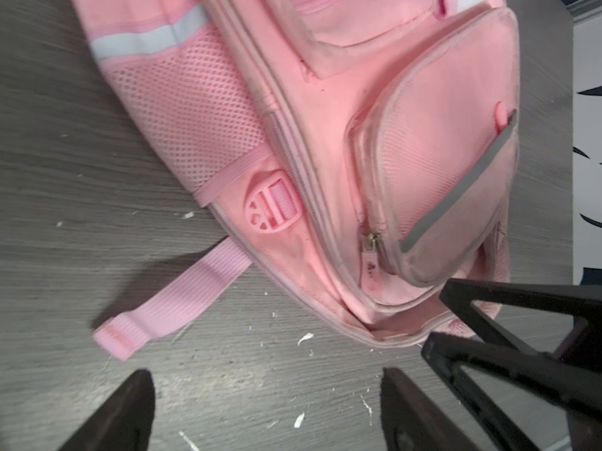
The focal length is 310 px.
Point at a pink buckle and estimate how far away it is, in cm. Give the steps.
Location: (272, 206)
Edge pixels: (257, 184), (286, 227)
Size in pixels = √((286 − 257)² + (227 − 184)²) = 52 px
True size ≈ 3.4 cm
Depth = focal length × true size ÷ size in pixels = 310 × 3.4 ÷ 52 = 20.3 cm
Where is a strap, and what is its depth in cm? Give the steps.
Location: (190, 293)
Edge pixels: (164, 287), (188, 322)
Size in pixels = √((188 − 164)² + (322 − 287)²) = 42 px
True size ≈ 2.4 cm
Depth = focal length × true size ÷ size in pixels = 310 × 2.4 ÷ 42 = 17.7 cm
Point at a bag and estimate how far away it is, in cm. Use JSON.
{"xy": [315, 82], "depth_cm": 17.0}
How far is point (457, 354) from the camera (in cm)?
13.7
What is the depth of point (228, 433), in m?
0.216
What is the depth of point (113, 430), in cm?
7.2
